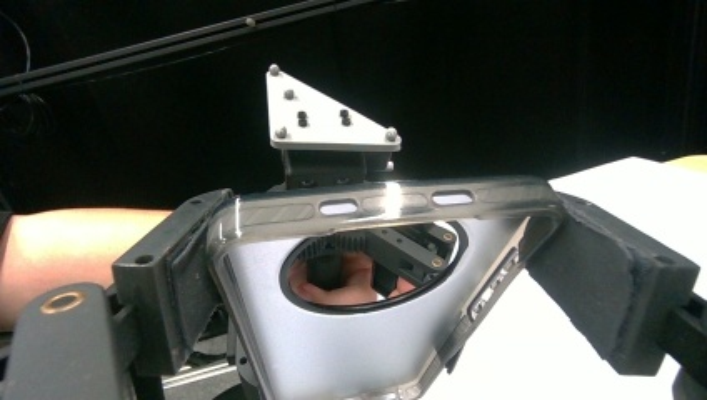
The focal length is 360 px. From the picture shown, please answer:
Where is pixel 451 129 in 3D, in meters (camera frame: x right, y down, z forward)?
(0.320, -0.229, 1.179)

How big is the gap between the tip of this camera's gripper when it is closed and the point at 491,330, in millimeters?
210

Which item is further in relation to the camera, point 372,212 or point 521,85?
point 521,85

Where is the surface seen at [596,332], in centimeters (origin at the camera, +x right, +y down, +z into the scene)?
(5.3, 2.9, 7.8)

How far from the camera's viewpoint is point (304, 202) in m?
0.072

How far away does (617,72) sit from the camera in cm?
123.5

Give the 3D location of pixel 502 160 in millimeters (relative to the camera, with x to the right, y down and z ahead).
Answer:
(531, -137, 1279)

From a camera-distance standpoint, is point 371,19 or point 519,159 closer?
point 371,19

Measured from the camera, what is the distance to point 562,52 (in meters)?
1.196

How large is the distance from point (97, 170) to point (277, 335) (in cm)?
102.1

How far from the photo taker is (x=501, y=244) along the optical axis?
8.9cm

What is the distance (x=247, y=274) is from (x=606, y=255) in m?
0.076

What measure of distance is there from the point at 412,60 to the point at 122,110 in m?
0.780

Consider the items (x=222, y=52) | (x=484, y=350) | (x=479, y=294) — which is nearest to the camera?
(x=479, y=294)

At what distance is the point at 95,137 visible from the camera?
872 millimetres

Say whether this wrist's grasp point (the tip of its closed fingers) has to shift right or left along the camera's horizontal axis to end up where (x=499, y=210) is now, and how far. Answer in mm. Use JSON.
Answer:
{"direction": "right", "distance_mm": 22}

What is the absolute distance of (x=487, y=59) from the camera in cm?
113.8

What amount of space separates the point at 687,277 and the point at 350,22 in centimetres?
101.8

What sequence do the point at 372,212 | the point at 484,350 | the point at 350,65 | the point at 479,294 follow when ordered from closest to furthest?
the point at 372,212, the point at 479,294, the point at 484,350, the point at 350,65

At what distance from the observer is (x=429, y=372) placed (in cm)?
16.1

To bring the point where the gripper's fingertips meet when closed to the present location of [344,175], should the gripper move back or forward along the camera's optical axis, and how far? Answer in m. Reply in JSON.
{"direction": "forward", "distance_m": 0.098}

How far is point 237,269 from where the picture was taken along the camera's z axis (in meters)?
0.078

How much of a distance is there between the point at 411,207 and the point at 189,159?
975 mm

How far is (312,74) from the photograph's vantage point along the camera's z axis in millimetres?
958

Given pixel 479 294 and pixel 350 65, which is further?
pixel 350 65

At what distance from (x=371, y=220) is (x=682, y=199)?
1.514ft

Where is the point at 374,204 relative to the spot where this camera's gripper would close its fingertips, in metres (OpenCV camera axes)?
(-0.004, -0.006, -0.040)
